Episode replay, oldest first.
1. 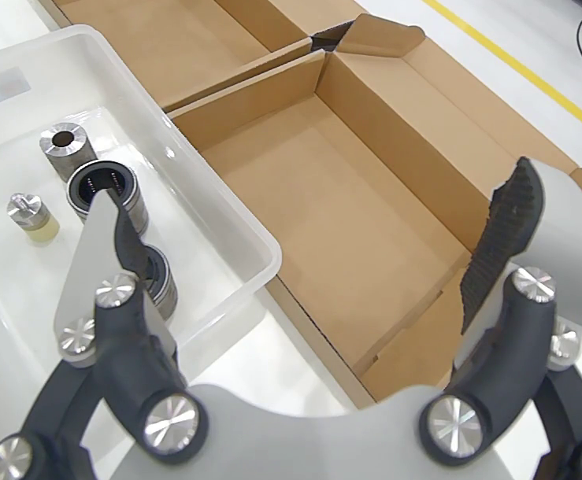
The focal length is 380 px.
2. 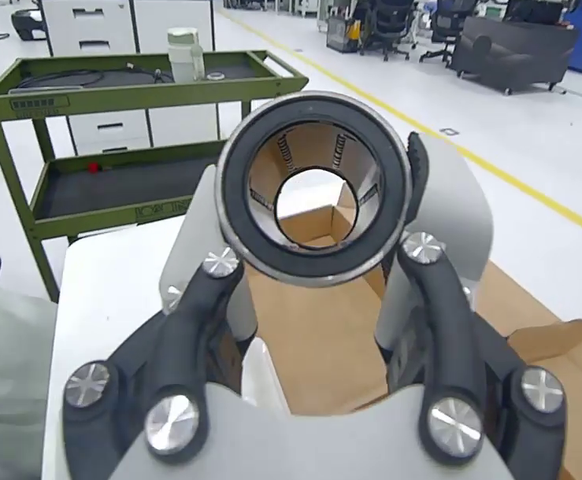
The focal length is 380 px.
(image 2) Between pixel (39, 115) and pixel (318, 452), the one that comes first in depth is pixel (318, 452).
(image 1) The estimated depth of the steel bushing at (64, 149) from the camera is 13.6 inches.
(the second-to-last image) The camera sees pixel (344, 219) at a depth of 16.2 inches.
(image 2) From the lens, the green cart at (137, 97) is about 33.3 inches away.
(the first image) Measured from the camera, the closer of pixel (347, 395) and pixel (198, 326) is pixel (198, 326).
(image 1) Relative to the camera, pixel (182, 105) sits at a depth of 14.6 inches.
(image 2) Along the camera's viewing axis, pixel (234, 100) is 36.2 inches out.
